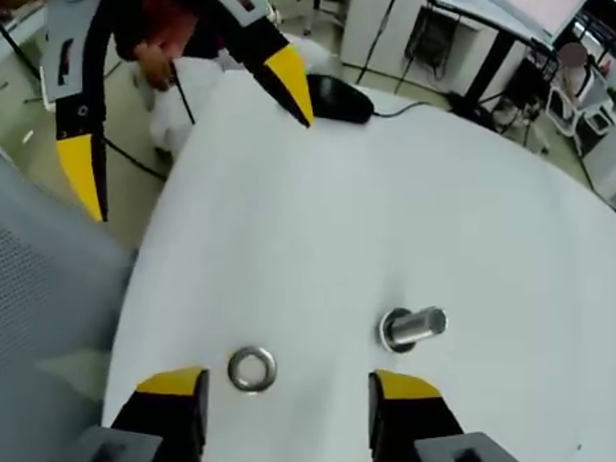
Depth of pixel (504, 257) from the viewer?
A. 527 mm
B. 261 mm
B. 261 mm
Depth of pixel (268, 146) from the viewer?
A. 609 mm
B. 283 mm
B. 283 mm
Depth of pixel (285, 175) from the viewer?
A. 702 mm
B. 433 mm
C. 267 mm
C. 267 mm
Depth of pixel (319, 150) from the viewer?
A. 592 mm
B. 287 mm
B. 287 mm
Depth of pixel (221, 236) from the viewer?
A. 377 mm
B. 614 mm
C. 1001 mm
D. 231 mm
D. 231 mm
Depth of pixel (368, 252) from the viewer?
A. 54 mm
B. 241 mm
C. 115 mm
B. 241 mm
